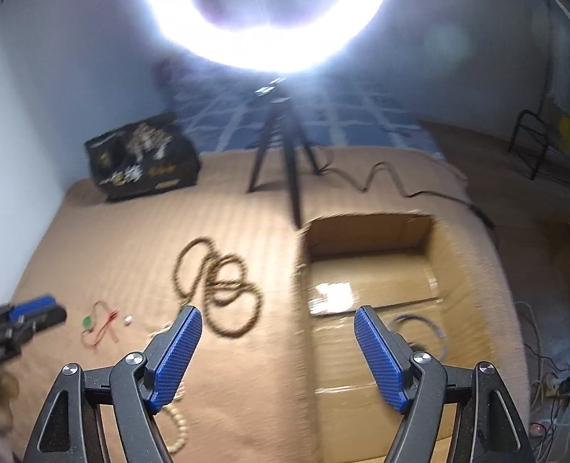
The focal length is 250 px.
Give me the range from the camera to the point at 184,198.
Around 42.4 centimeters.

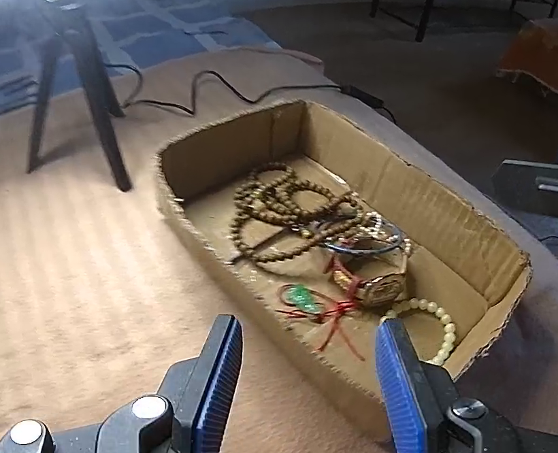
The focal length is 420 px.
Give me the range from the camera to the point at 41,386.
Around 23.6 centimeters.

